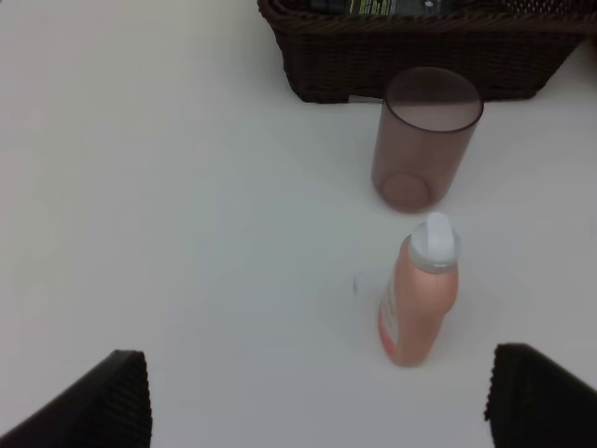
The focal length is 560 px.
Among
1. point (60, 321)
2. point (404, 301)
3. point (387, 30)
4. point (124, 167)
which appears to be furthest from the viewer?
point (124, 167)

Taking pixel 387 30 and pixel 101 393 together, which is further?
pixel 387 30

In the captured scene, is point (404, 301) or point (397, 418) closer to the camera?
point (404, 301)

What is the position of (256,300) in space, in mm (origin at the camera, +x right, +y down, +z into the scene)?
(-34, 53, 416)

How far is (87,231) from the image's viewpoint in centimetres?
44.4

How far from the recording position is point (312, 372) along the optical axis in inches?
15.25

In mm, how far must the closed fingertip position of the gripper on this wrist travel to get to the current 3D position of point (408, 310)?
207

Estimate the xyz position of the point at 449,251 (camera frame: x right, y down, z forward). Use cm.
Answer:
(7.5, 1.2, 29.4)

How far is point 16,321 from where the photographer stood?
1.310ft

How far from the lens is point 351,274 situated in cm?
43.2

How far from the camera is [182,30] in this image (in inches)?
23.05

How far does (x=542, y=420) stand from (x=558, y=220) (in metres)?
0.41

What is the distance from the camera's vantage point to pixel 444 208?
0.47 metres

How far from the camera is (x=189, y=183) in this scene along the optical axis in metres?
0.47

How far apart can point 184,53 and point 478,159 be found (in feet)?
0.99

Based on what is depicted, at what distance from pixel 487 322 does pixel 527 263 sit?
0.07 meters

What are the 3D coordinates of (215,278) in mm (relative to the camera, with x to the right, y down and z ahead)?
(-67, 38, 425)

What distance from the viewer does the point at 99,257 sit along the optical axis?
1.416 ft

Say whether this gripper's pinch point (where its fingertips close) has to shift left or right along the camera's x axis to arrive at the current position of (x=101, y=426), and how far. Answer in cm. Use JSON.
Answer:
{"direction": "left", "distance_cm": 3.8}

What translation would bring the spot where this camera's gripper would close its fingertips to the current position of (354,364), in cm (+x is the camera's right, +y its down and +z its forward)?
(3.1, 6.4, 26.8)

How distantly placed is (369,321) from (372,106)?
221mm

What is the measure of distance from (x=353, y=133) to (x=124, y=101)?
0.697 feet

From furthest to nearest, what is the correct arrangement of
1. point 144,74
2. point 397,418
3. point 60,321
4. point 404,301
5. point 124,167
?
point 144,74
point 124,167
point 60,321
point 397,418
point 404,301

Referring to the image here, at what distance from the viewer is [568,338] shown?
41.0cm

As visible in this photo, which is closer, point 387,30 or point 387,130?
point 387,130

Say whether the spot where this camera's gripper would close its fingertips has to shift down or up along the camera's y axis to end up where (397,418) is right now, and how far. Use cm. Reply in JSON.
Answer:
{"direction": "down", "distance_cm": 9.4}

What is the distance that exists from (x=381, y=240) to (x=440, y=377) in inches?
4.54
